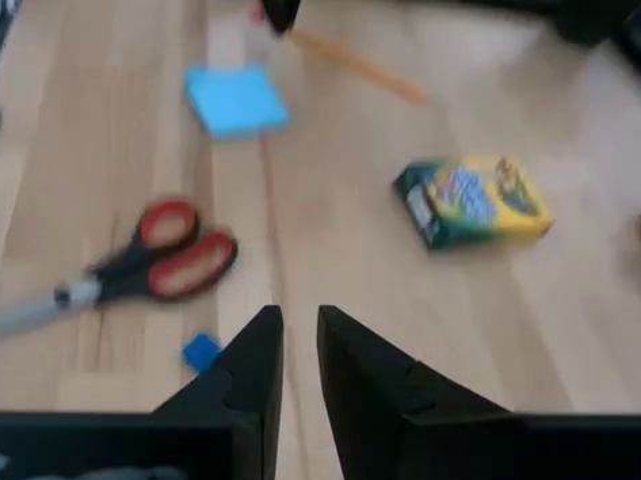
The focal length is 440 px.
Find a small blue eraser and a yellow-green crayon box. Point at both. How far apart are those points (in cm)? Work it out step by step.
Small blue eraser: pixel (201, 353), depth ≈ 26.4 cm
Yellow-green crayon box: pixel (472, 198), depth ≈ 34.3 cm
Offset in the image plane ≈ 22.6 cm
Depth offset = 34.3 - 26.4 = 7.9 cm
Straight-line distance = sqrt(offset in the image plane^2 + depth offset^2) = sqrt(22.6^2 + 7.9^2) = 23.9 cm
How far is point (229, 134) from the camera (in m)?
0.373
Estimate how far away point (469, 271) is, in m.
0.337
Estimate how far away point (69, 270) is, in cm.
28.5
